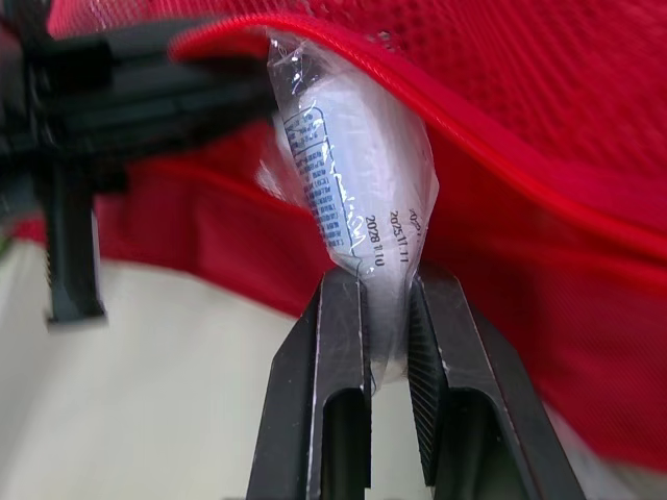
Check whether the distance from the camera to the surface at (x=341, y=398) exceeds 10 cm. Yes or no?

no

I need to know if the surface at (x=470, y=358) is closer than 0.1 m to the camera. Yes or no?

yes

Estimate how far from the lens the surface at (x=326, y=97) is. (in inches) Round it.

3 in, roughly.

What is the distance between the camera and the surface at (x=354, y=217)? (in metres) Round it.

0.08 m or so.

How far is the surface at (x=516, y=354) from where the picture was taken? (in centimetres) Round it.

Somewhere near 6 cm.

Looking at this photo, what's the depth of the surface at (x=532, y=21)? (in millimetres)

Its depth is about 106 mm.

